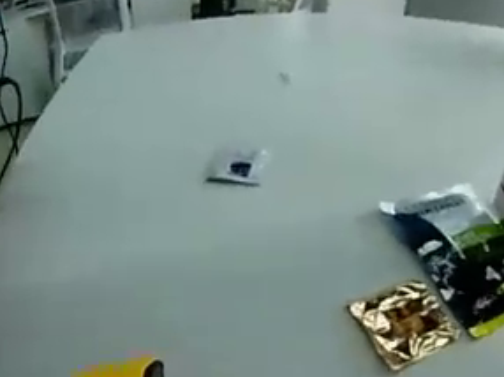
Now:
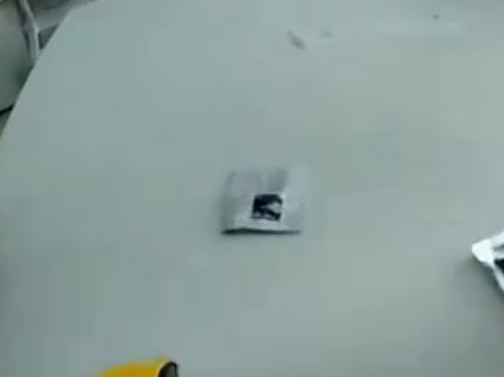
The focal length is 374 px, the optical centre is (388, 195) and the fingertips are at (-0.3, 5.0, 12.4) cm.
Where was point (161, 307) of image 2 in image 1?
[152, 220]
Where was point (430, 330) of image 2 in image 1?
[335, 248]
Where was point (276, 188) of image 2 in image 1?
[249, 158]
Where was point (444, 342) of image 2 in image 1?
[344, 257]
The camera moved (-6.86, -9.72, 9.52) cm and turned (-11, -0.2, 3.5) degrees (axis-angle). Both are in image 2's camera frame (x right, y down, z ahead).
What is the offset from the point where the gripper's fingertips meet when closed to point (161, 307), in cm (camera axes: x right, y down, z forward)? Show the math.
Match in image 1: (152, 220)
Lens distortion: too large to triangulate
Depth ≈ 20.5 cm
Right of the camera ≈ -15.0 cm
Down from the camera ≈ 7.4 cm
From the fingertips = (right, down, depth) - fingertips = (-15.0, 7.4, 20.5) - (-0.3, 5.0, 12.4) = (-14.7, 2.4, 8.1) cm
Between the fingers? no
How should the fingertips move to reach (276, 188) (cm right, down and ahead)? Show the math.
Match in image 1: (249, 158)
Lens distortion: small
Corrected for the turn = (249, 158) rotated by (11, 0.2, -3.5) degrees = (241, 92)
Disparity in y = 92 - 188 = -96 px
Pixels from centre = 92 - 195 = -103 px
Depth = (focal length · move down - pixels from centre · move ahead) / disparity = (374 · (-9.72) - (-103) · 9.52) / (-96) = (-3635.28 - (-980.56)) / (-96) = -2654.72 / (-96) = 27.7 cm
Right of the camera ≈ -8.6 cm
Down from the camera ≈ -0.5 cm
From the fingertips = (right, down, depth) - fingertips = (-8.6, -0.5, 27.7) - (-0.3, 5.0, 12.4) = (-8.3, -5.5, 15.3) cm
Between the fingers? no
